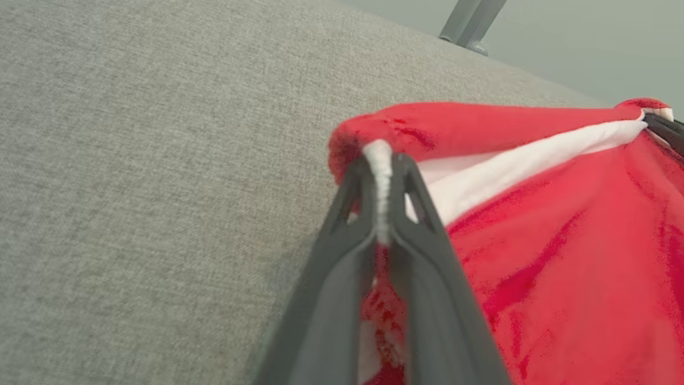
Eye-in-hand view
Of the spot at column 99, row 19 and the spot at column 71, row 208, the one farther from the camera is the spot at column 99, row 19.
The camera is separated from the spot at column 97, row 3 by 18.6 centimetres.
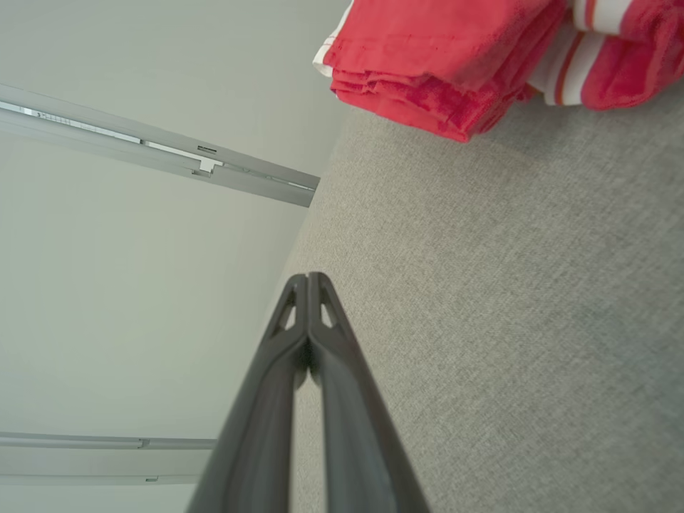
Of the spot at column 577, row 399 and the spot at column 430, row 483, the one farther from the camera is the spot at column 430, row 483.
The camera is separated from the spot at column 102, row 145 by 45.1 centimetres.
